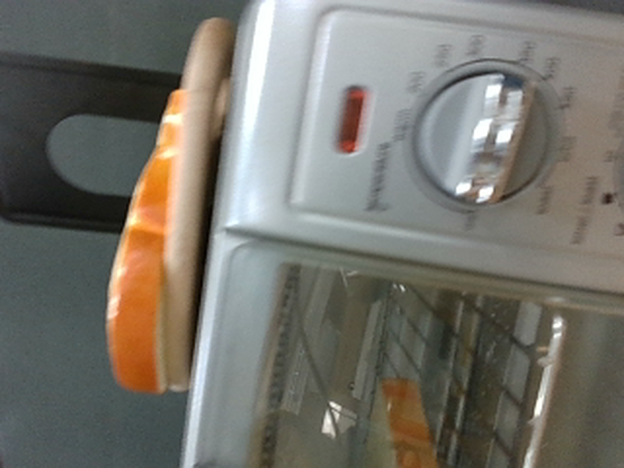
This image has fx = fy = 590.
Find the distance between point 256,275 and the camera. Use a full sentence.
The camera is separated from point 256,275 by 196 mm.
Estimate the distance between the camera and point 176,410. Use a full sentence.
The camera is separated from point 176,410 by 608 mm.
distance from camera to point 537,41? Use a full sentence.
Measured from the camera, point 537,41 is 169 mm away.
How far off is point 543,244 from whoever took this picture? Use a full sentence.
Point 543,244 sits 178 mm from the camera.
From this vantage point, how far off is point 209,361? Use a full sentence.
The scene depth at point 209,361 is 202 mm.
